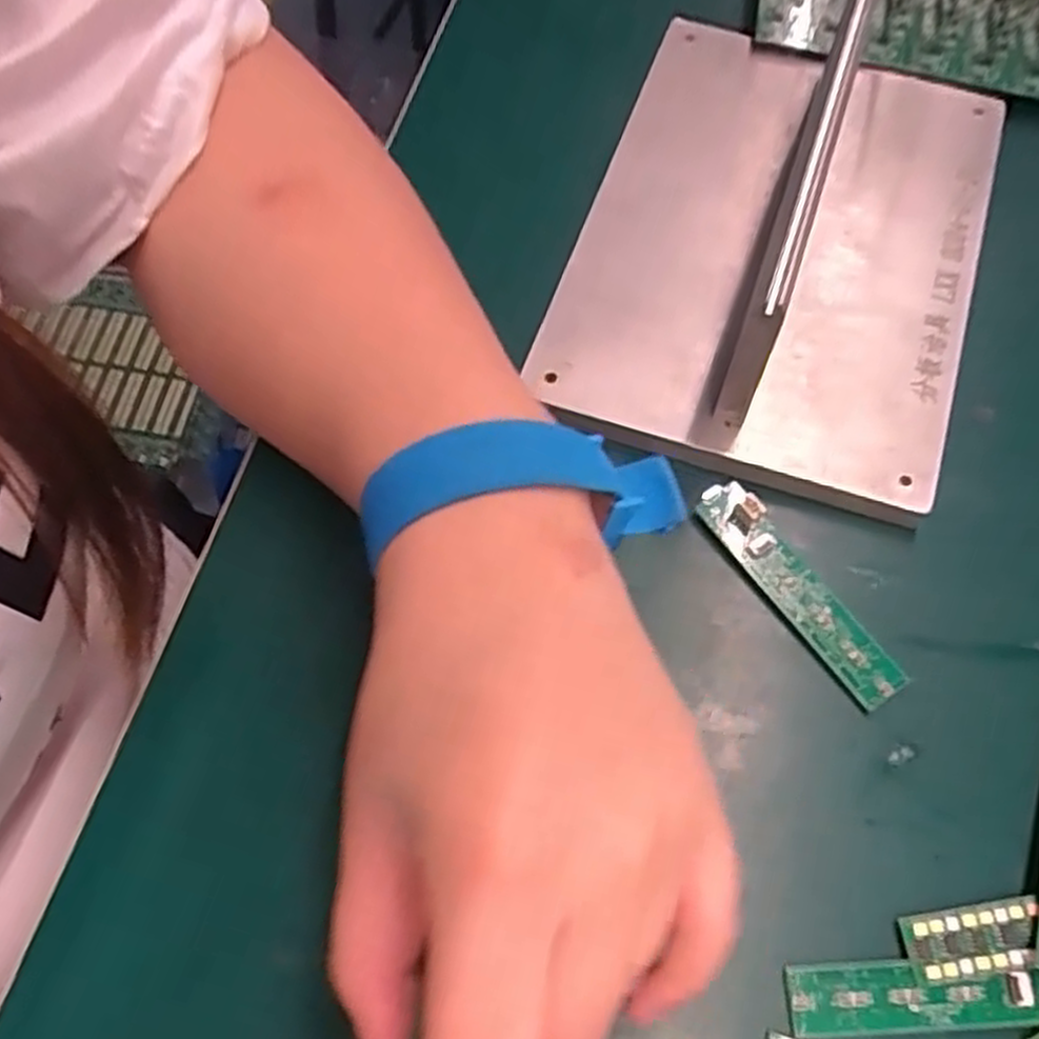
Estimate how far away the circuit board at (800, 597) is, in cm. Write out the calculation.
Opposite edges: (710, 486), (888, 701)
Real size ≈ 8.6 cm
Size in the image = √((888 - 710)² + (701 - 486)²) = 279 px
Focal length ≈ 840 px
Depth = focal length · real size / size in the image = 840 · 8.6 / 279 = 25.9 cm
